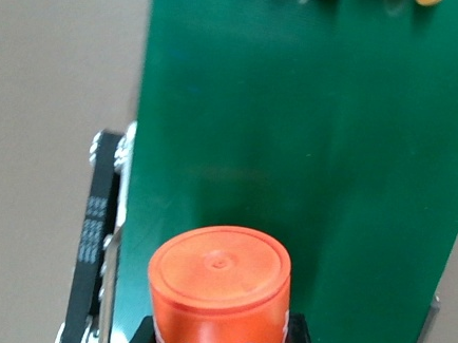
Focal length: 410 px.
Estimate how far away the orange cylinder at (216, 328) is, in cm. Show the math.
Actual size ≈ 4.3 cm
Edge pixels: (155, 328), (286, 328)
Size in pixels = 286 - 155 = 131 px
Depth = focal length × actual size / size in pixels = 410 × 4.3 / 131 = 13.5 cm
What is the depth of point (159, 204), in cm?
18.1
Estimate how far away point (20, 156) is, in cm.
24.6
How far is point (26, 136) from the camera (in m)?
0.243
